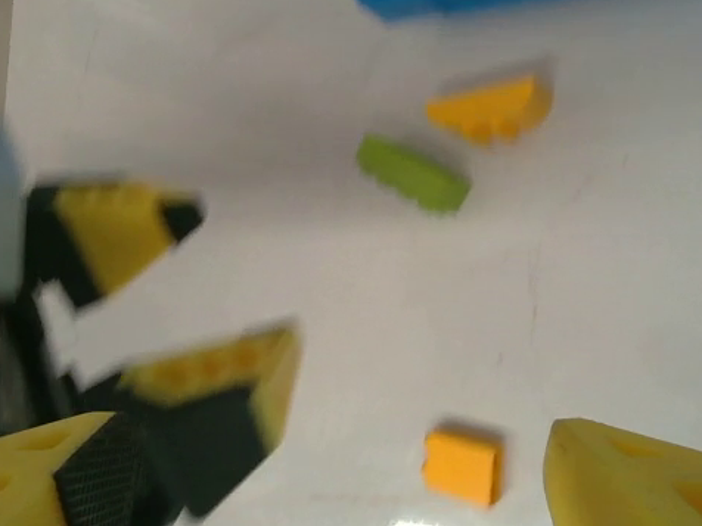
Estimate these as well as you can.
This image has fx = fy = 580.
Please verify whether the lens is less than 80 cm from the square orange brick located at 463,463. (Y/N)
Y
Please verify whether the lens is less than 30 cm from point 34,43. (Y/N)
N
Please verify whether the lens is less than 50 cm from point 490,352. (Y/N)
Y
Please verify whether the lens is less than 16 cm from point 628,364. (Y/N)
N
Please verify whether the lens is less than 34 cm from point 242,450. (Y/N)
Y
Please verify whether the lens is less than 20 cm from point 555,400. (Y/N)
N
